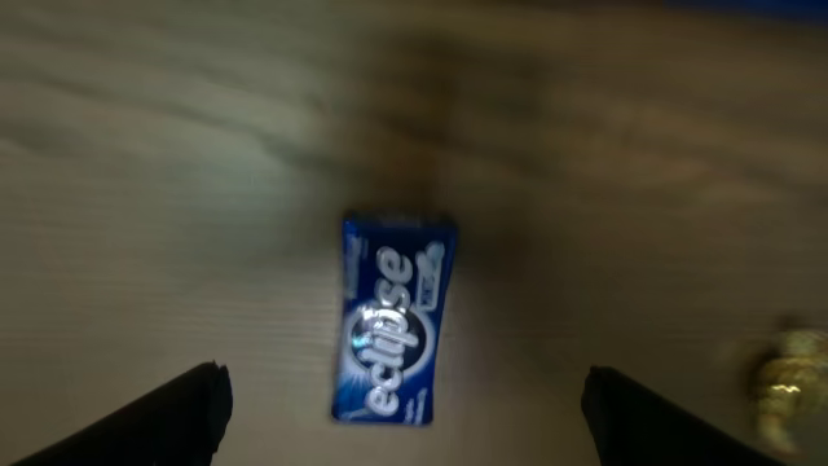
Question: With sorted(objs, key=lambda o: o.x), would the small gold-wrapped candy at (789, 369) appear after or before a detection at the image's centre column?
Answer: after

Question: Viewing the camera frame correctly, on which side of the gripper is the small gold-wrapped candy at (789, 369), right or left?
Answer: right

